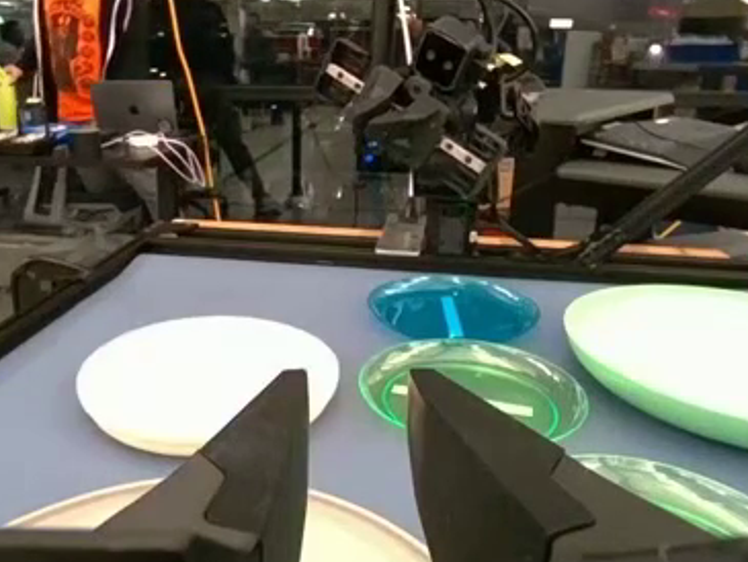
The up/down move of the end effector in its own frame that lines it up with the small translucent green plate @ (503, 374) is 184 mm down.
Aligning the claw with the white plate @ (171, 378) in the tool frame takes 102 mm left and 183 mm down.
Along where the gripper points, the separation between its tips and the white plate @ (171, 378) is 344 mm.
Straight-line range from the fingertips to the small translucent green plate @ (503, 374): 425 mm.
